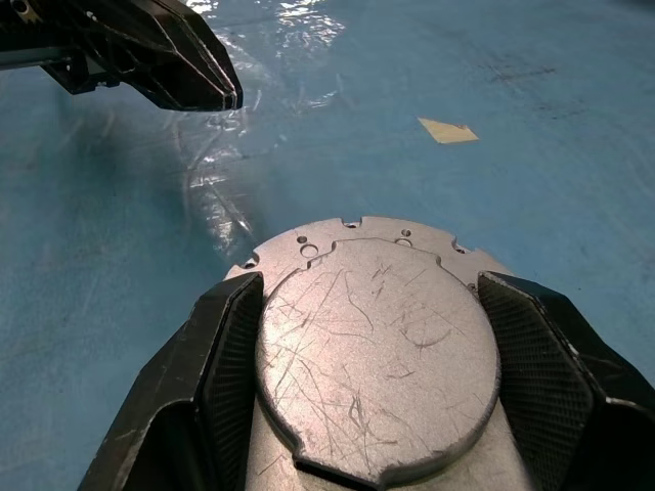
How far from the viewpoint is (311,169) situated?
0.213 m

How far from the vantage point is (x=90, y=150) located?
0.225 m

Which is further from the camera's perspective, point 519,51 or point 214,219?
point 519,51

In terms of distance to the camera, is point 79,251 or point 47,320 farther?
point 79,251

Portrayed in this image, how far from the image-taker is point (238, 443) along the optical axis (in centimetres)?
7.3

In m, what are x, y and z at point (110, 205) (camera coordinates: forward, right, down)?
(0.194, -0.103, -0.021)

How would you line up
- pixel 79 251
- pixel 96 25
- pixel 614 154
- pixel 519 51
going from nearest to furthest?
pixel 96 25 < pixel 79 251 < pixel 614 154 < pixel 519 51

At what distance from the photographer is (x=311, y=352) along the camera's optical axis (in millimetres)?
84

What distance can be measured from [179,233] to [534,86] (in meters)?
0.252

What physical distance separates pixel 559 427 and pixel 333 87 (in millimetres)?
251

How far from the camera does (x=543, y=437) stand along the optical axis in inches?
2.76

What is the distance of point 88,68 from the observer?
0.494 ft

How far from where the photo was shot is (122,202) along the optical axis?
195 mm

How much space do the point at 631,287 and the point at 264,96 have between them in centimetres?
22.4

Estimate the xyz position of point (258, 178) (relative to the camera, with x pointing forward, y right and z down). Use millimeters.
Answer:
(207, -33, -36)

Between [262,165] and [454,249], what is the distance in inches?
5.16

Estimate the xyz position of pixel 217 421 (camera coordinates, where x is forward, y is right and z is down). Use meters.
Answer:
(0.065, -0.017, 0.028)

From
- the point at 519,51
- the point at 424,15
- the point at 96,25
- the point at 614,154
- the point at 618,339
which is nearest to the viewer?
the point at 96,25

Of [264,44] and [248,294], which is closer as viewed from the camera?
[248,294]

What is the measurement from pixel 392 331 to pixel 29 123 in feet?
0.880

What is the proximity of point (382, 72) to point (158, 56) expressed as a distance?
8.16 inches

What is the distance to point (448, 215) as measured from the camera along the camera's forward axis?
189 millimetres

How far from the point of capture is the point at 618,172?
211mm
